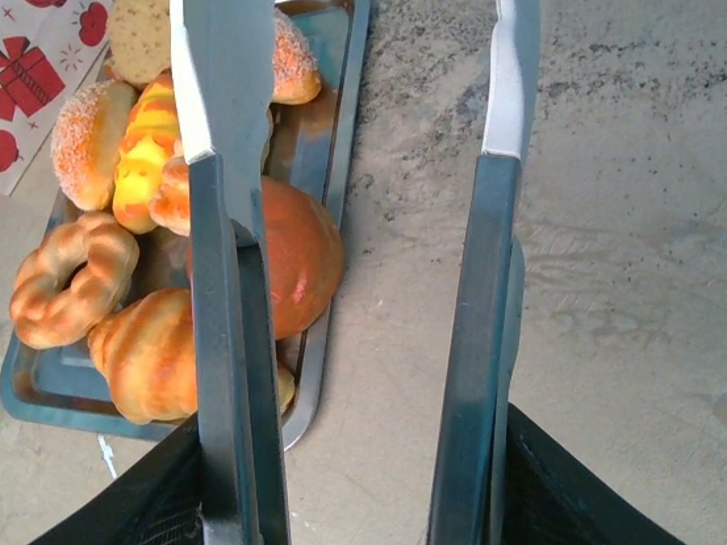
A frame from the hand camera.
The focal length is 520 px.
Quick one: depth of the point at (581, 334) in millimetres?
I'd say 263 millimetres.
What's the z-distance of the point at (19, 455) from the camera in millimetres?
About 360 millimetres.
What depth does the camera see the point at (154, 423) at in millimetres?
Approximately 324 millimetres.
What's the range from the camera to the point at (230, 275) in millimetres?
About 90 millimetres from the camera.
